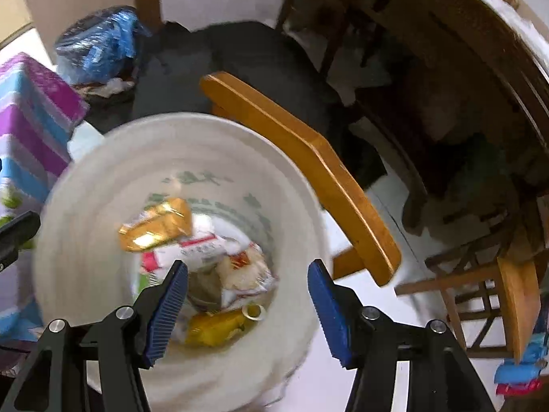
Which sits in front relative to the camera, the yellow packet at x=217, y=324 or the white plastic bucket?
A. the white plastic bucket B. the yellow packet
A. the white plastic bucket
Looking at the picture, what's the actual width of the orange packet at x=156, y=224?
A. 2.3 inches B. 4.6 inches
A. 2.3 inches
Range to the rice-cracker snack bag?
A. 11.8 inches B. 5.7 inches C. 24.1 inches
A. 11.8 inches
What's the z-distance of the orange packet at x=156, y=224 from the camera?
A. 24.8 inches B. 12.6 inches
B. 12.6 inches
